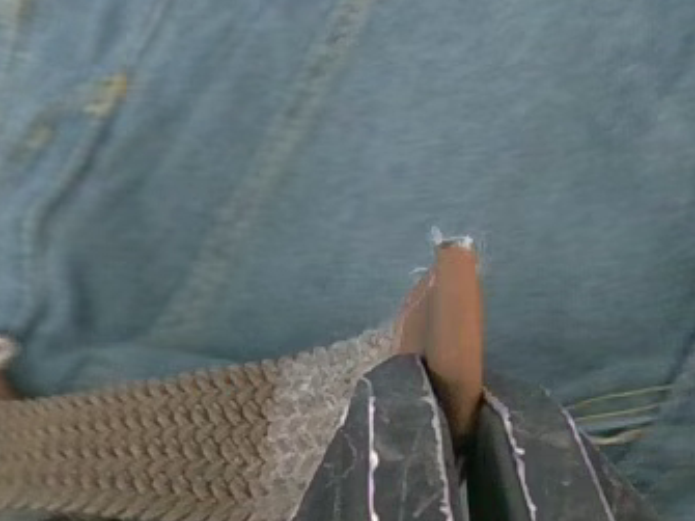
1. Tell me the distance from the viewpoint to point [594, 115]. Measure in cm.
19.5
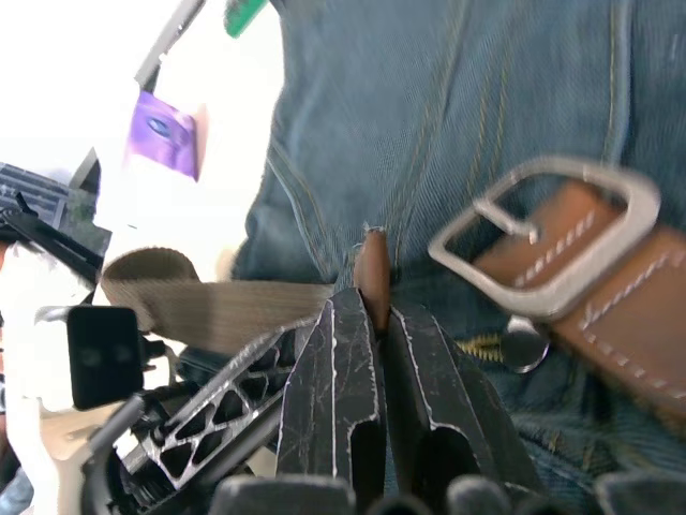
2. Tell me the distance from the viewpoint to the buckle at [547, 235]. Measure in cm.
10.9
